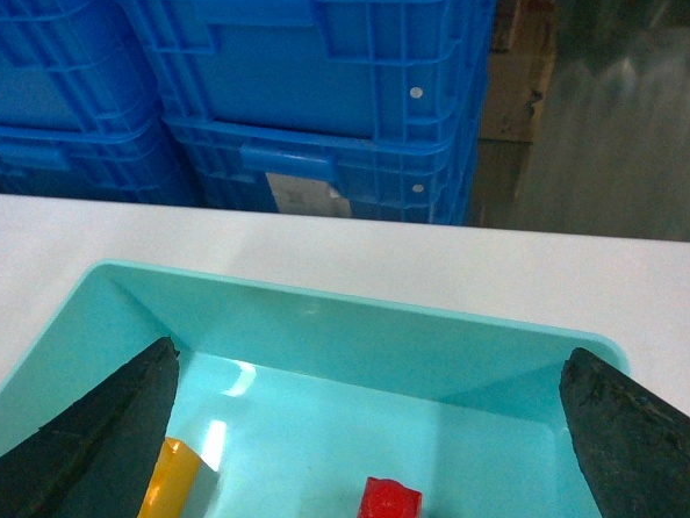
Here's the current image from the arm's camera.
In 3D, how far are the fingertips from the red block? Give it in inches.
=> around 6.6 inches
